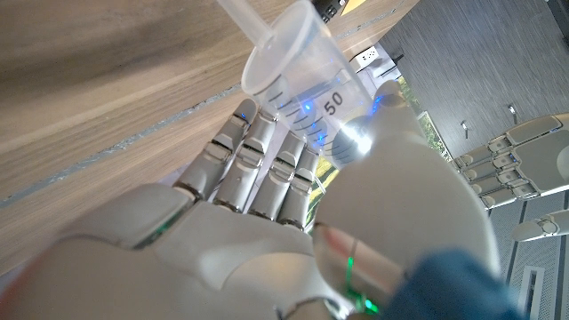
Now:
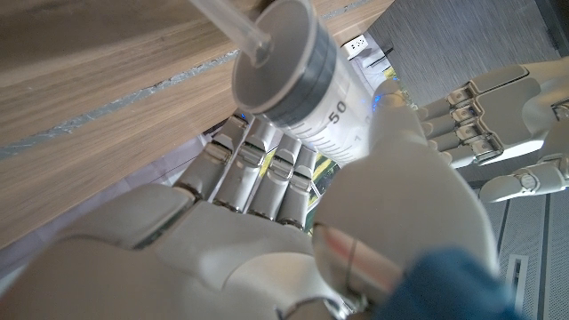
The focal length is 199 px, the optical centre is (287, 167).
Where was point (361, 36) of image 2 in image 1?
[372, 48]
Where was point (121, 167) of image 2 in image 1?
[153, 174]
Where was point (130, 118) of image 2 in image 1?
[168, 134]
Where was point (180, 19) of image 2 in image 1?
[221, 55]
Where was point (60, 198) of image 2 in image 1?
[102, 202]
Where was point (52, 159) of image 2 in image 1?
[106, 170]
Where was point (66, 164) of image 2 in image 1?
[114, 173]
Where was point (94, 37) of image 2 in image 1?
[158, 77]
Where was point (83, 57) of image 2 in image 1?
[147, 92]
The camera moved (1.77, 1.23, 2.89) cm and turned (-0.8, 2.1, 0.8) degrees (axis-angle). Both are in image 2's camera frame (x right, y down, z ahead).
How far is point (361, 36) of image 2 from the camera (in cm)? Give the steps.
Same point in image 1: (372, 48)
Lens distortion: small, but non-square pixels can throw off triangulation
Depth ≈ 75.6 cm
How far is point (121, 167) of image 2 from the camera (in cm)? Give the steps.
Same point in image 1: (153, 174)
Lens distortion: small
Without the rotation = (153, 174) rotated by (0.8, -2.1, -0.8) degrees = (142, 173)
Shift in x = 142 − 121 = 21 px
Pixels from centre = 142 − 287 = -145 px
Depth = (focal length × move right − pixels from centre × move ahead) ÷ shift = (199 × 1.77 − (-145) × 2.89) ÷ 21 = (352.23 − (-419.05)) ÷ 21 = 771.28 ÷ 21 = 36.7 cm
